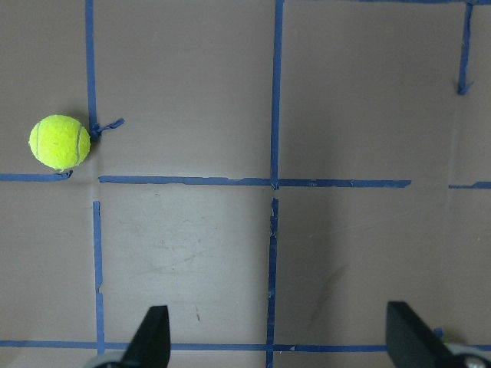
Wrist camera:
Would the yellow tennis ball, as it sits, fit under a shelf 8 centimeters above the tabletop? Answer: yes
